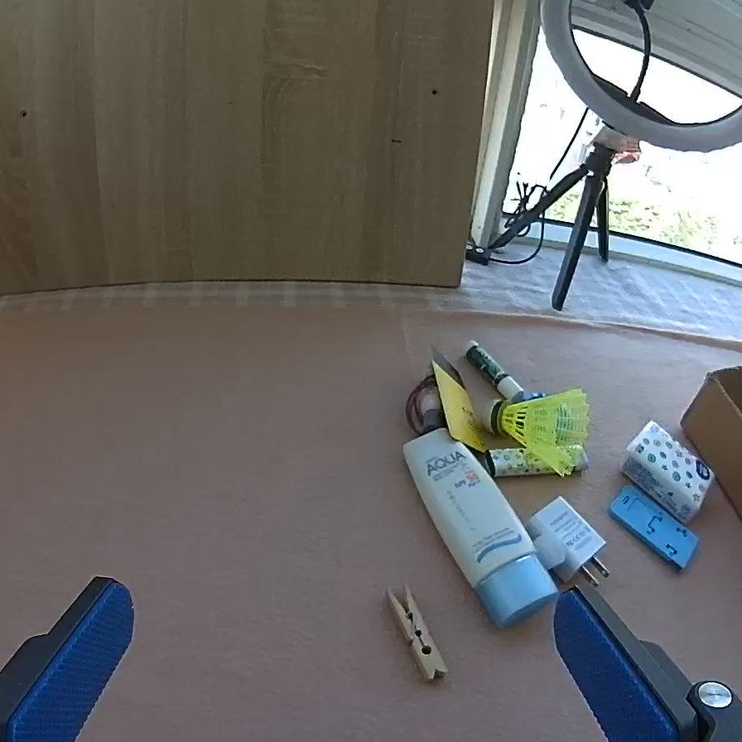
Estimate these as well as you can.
1. If you cropped rows off the top of the photo one at a time, which of the yellow shuttlecock or the white AQUA sunscreen tube would disappear first?
(1) the yellow shuttlecock
(2) the white AQUA sunscreen tube
(1)
2. Once the picture is rotated 180 degrees, which would have the larger top-origin y pixel value, the yellow shuttlecock or the wooden clothespin?
(1) the wooden clothespin
(2) the yellow shuttlecock
(2)
3. If the yellow shuttlecock and the wooden clothespin were packed into a tray keeping their left-to-right order from the photo, which end would the wooden clothespin go in, left or right?
(1) left
(2) right
(1)
4. If the yellow shuttlecock tows the wooden clothespin behind it, which way is the pair heading in the image, left or right?
(1) right
(2) left
(1)
5. If I flick the white AQUA sunscreen tube sideways toward whichever left-or-right border of the image is farthest, does it go left or right?
(1) left
(2) right
(1)
